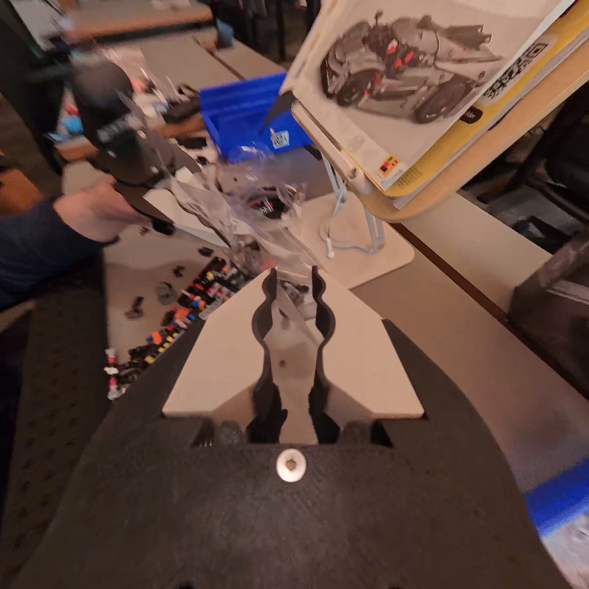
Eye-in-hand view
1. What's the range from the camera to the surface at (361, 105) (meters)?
0.266
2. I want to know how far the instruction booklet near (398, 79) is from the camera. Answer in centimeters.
23.8
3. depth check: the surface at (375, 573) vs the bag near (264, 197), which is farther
bag near (264, 197)
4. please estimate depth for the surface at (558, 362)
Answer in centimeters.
30.1
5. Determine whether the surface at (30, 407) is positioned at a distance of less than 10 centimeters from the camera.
no
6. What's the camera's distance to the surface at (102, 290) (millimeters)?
399
